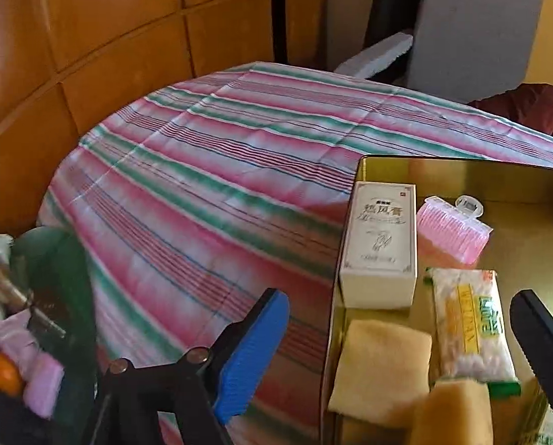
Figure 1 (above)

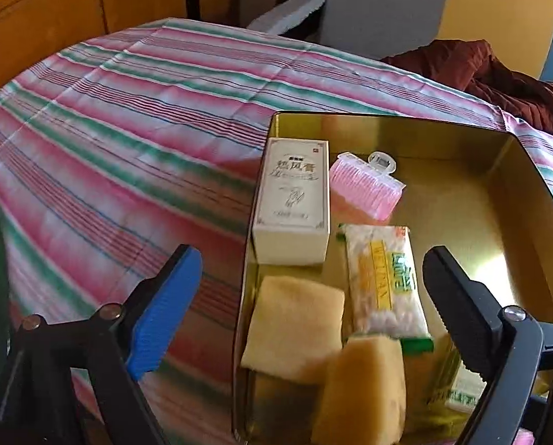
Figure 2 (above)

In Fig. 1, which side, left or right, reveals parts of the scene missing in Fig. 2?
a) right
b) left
b) left
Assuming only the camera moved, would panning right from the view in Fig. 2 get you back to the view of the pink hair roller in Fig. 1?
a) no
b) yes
a) no
